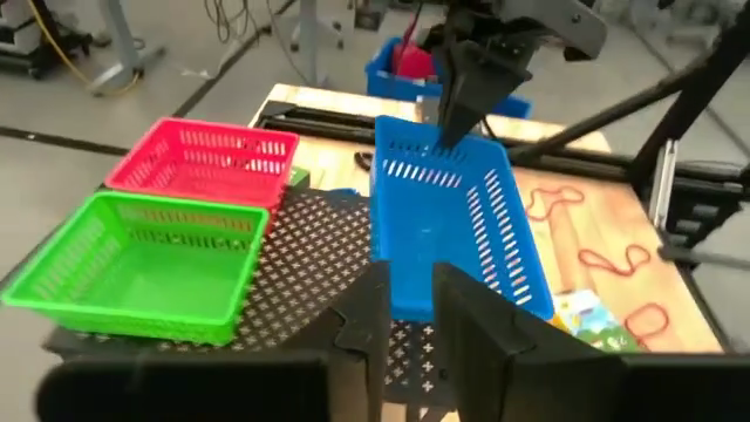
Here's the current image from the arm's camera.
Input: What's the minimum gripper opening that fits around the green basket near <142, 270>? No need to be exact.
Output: Around 16 cm.
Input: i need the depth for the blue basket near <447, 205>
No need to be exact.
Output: Around 33 cm.
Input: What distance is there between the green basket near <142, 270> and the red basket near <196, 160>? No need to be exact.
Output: Around 15 cm.
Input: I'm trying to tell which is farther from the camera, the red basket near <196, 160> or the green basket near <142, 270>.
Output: The red basket.
